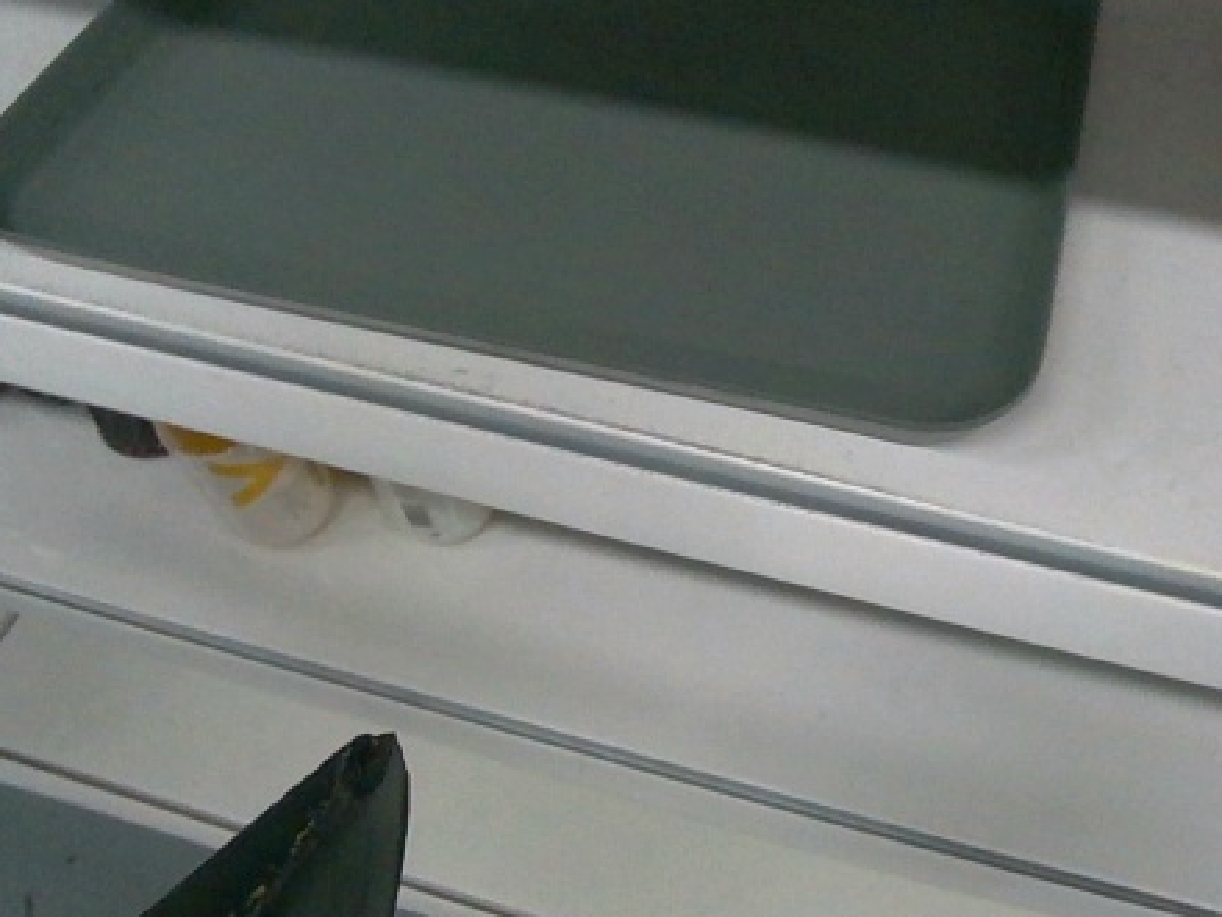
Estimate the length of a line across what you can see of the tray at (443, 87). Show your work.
Real span: about 35.1 cm
Endpoints: (92, 22), (1064, 202)
Span in pixels = sqrt((1064 - 92)^2 + (202 - 22)^2) = 989 px
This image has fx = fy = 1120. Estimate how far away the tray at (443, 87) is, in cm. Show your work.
Distance = focal length * real span / span in pixels = 1120 * 35.1 / 989 = 39.7 cm
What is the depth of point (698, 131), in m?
0.382
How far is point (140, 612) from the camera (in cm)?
62.4
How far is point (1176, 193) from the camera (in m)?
0.367
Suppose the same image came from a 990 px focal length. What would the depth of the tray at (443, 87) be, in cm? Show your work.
Distance = focal length * real span / span in pixels = 990 * 35.1 / 989 = 35.1 cm
